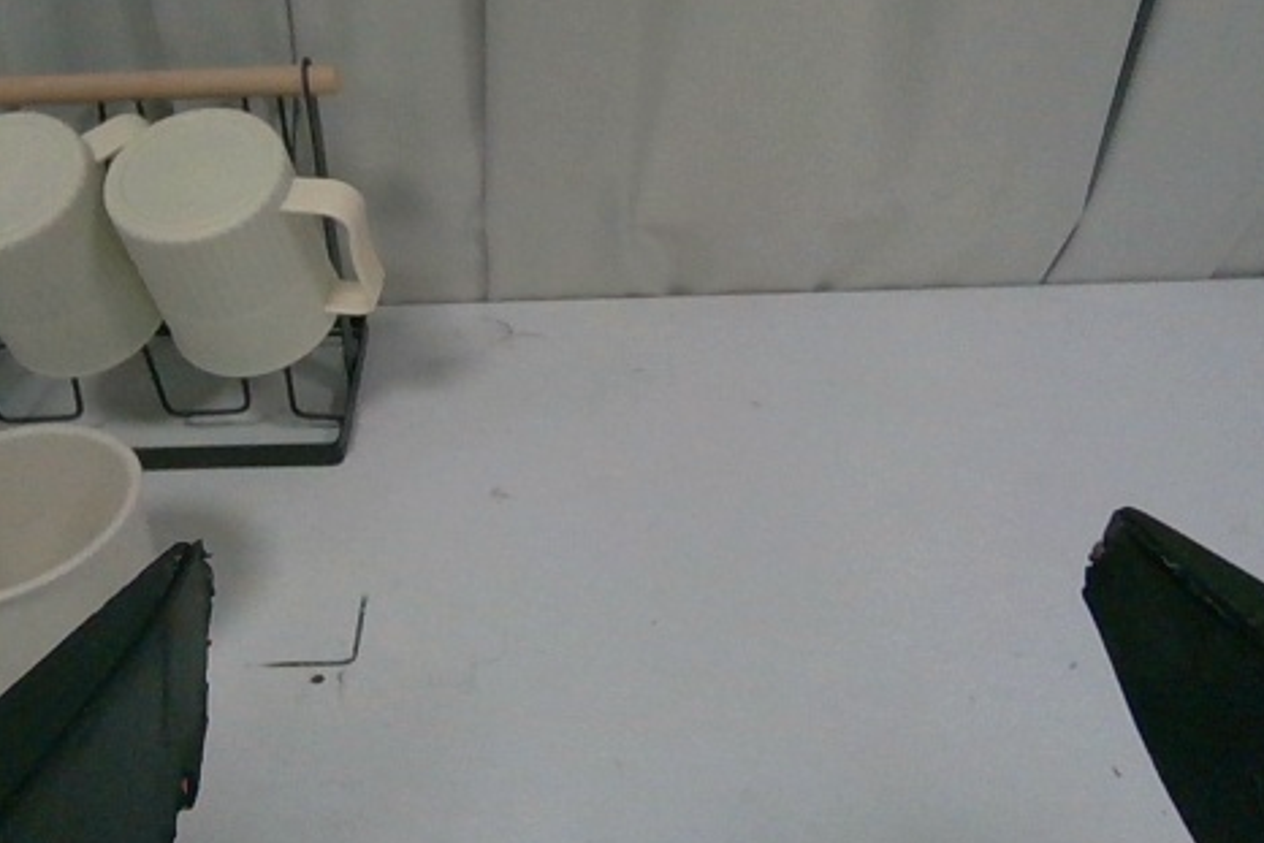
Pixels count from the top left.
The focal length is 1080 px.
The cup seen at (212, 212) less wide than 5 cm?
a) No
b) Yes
a) No
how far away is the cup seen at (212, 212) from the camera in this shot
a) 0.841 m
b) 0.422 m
b) 0.422 m
